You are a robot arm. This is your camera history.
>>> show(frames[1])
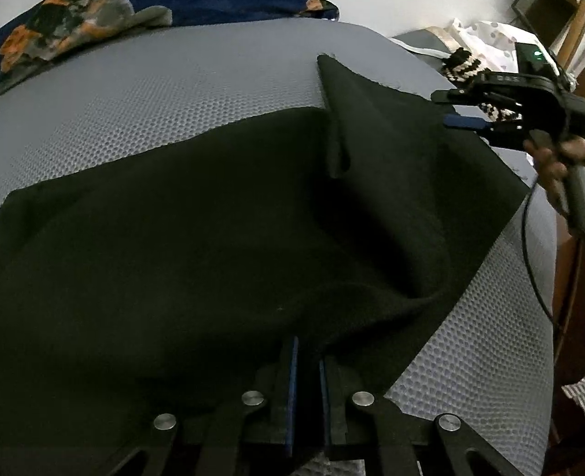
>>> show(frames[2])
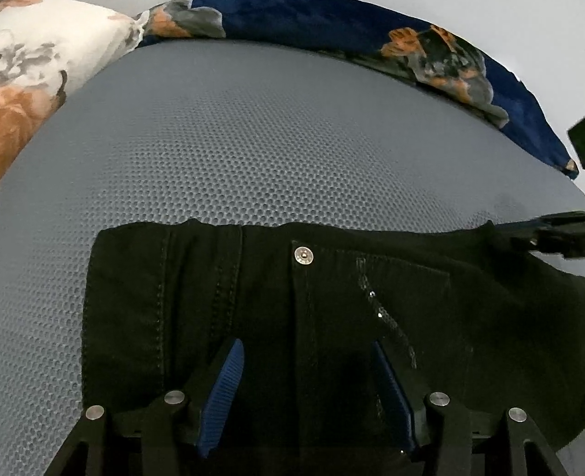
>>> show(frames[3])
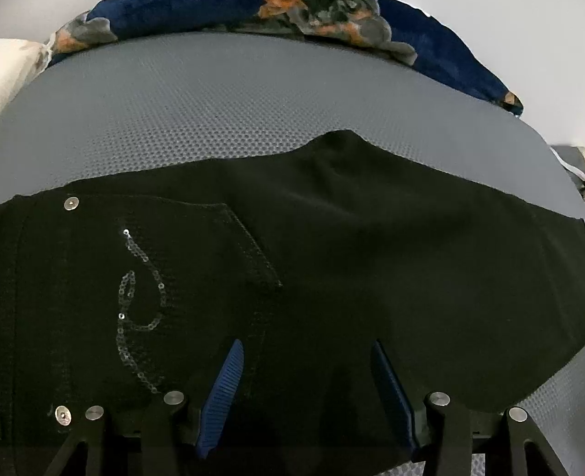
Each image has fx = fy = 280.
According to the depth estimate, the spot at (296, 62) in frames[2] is 34.9 cm from the camera.
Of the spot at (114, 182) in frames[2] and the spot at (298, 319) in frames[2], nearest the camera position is the spot at (298, 319) in frames[2].
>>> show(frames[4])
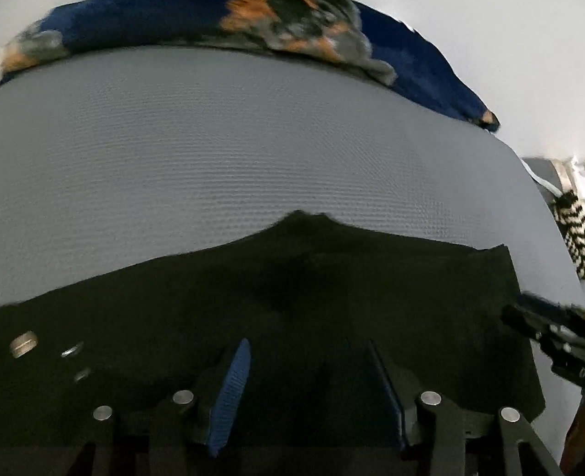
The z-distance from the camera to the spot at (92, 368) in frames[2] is 8.7 cm.
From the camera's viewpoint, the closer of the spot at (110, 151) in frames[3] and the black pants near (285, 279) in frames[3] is the black pants near (285, 279) in frames[3].
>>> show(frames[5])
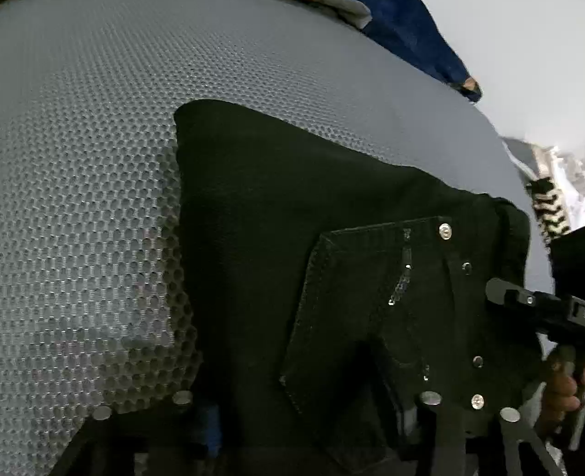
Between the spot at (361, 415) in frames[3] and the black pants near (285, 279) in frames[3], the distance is 8.6 cm.
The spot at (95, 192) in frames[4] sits 17.7 cm from the camera.
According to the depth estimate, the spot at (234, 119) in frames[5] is 12.6 cm from the camera.
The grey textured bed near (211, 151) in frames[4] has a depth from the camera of 22.8 cm.
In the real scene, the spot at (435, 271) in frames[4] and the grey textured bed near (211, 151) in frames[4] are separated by 21.3 cm, point to point.
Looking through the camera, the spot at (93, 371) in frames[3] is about 9.9 cm away.
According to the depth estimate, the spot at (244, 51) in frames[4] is 35.1 cm from the camera.
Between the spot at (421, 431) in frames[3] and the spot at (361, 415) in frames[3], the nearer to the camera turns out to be the spot at (421, 431) in frames[3].
